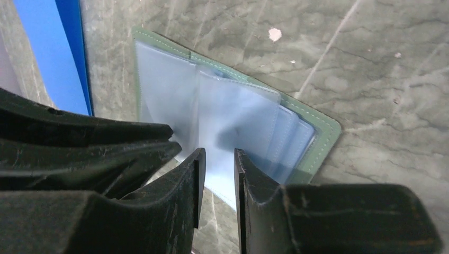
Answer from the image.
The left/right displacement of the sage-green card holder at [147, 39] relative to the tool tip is 60 mm left.
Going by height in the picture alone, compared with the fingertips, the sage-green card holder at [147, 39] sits higher.
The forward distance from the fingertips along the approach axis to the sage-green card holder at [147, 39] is 89 mm.
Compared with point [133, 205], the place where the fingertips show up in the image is higher.
